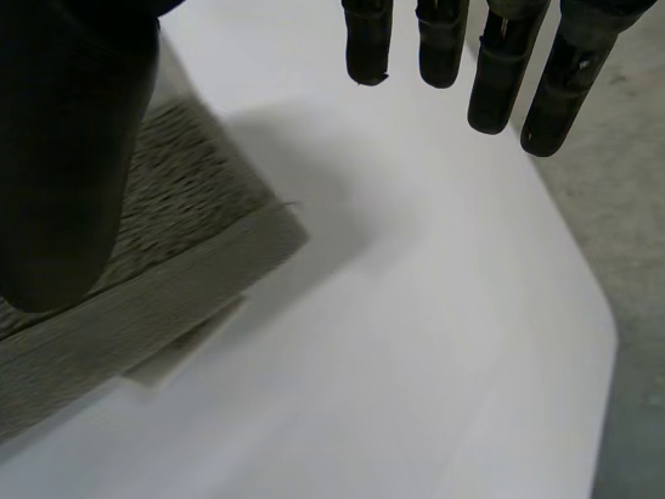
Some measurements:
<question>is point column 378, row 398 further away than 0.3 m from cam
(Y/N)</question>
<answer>N.</answer>
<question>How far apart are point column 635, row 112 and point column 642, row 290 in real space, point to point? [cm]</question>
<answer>Approx. 19.0 cm.</answer>
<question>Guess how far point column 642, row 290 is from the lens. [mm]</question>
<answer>Approx. 503 mm.</answer>
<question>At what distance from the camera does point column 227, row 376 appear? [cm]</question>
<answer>Approx. 17.4 cm.</answer>
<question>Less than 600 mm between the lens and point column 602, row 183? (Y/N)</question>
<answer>Y.</answer>
